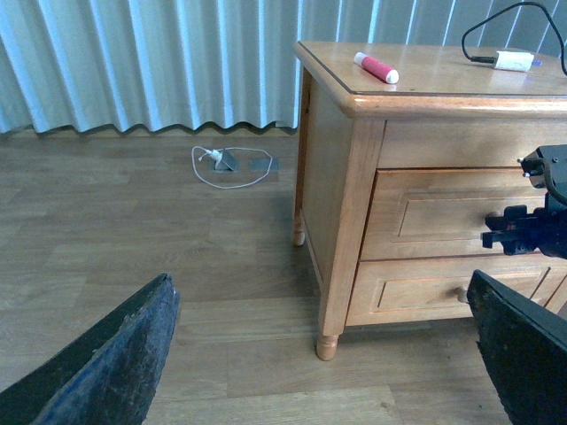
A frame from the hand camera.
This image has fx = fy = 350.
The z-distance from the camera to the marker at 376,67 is 45 centimetres.
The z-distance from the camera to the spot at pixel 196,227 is 103 centimetres.
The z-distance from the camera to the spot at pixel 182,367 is 66 centimetres.
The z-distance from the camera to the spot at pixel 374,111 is 38 centimetres.
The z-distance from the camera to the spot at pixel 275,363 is 67 centimetres.
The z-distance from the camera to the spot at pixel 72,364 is 7 centimetres.
